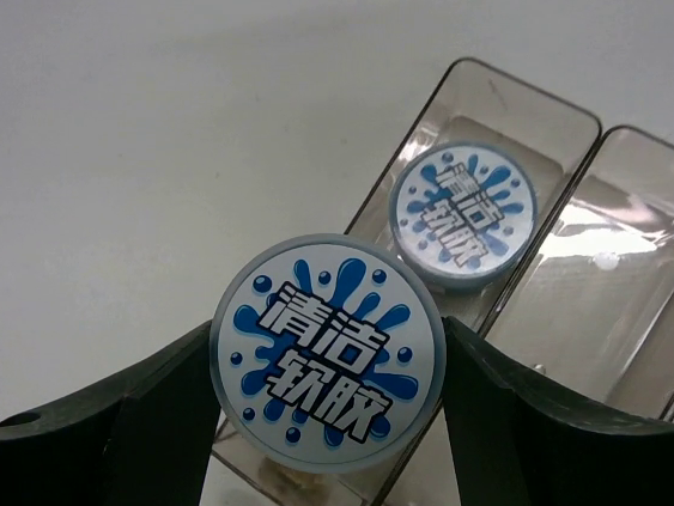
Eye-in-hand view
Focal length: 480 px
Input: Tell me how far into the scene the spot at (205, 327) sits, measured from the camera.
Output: Maybe 0.135 metres.
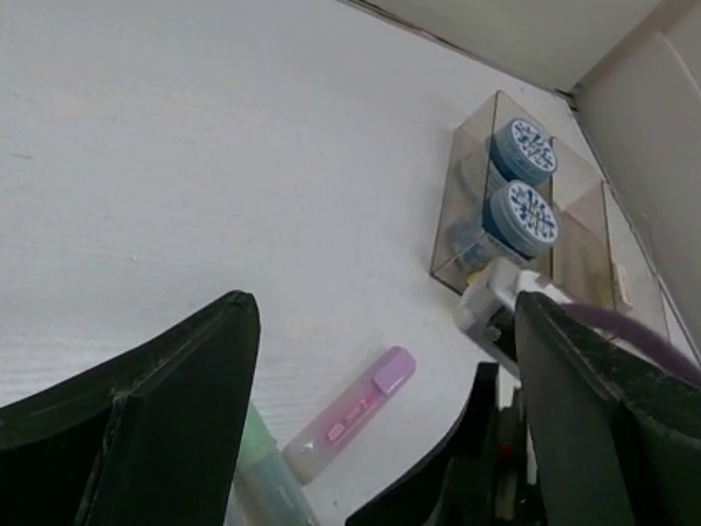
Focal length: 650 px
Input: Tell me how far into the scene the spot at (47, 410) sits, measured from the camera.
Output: Maybe 0.085 metres.
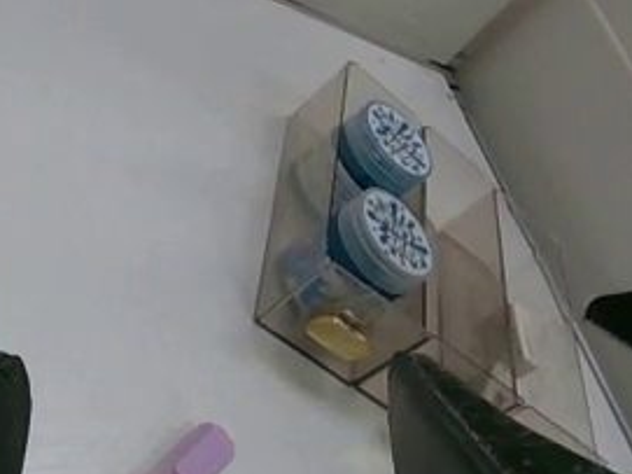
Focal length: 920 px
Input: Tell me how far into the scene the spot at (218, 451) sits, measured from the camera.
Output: Maybe 0.428 metres.
